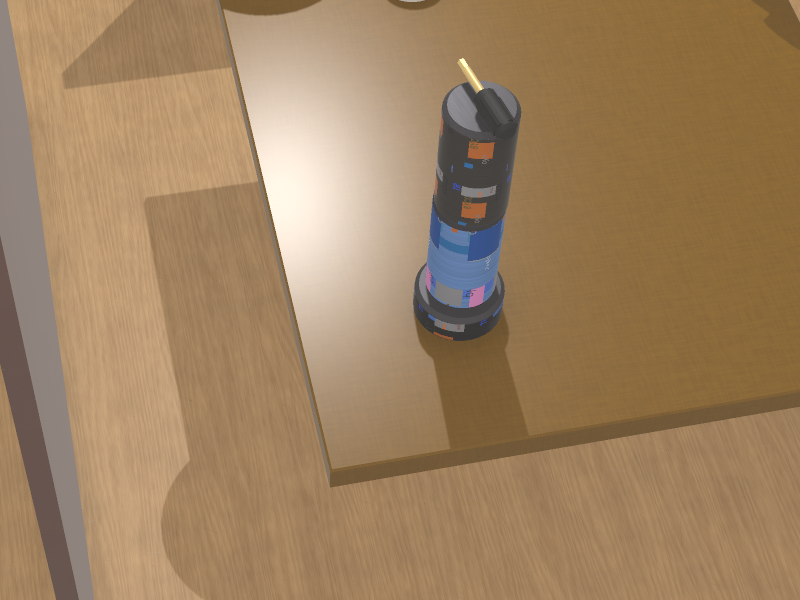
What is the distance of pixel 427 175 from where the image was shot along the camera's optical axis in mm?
1797

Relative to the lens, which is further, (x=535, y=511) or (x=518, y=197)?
(x=535, y=511)

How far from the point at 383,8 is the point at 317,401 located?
0.517 m

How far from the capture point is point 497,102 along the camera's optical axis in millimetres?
1451

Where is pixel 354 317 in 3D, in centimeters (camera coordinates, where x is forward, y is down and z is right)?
(168.7, 1.7, -4.3)

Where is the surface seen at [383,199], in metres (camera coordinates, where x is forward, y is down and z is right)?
(1.775, -0.100, -0.016)

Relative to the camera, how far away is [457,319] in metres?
1.648

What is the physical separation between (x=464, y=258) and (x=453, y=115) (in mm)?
168

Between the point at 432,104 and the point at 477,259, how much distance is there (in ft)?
1.029

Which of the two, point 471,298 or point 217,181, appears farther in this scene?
point 217,181

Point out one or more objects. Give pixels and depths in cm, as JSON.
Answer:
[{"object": "screwdriver", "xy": [490, 107], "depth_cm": 144.8}]

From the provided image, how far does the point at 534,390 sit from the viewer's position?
1645 millimetres

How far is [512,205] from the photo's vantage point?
1.778m

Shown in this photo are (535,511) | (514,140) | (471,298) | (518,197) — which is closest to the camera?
(514,140)

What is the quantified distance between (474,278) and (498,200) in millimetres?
106

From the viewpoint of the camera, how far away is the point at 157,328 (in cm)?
242.6

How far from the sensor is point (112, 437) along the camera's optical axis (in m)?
2.318

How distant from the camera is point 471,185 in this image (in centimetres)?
150.7
